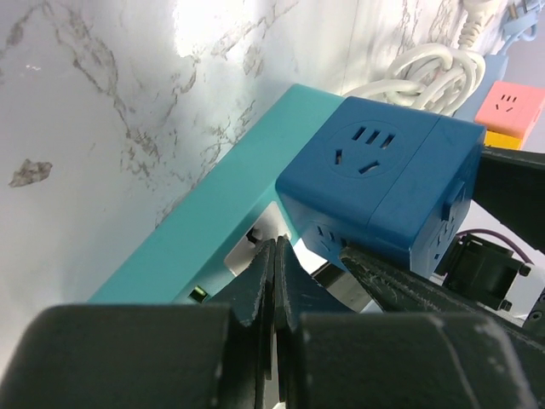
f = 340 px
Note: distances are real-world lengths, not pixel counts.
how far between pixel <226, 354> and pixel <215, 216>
4.0 in
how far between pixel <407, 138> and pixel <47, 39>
4.6 in
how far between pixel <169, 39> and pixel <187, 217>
2.6 in
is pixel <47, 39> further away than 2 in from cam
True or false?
true
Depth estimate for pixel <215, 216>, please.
5.3 in
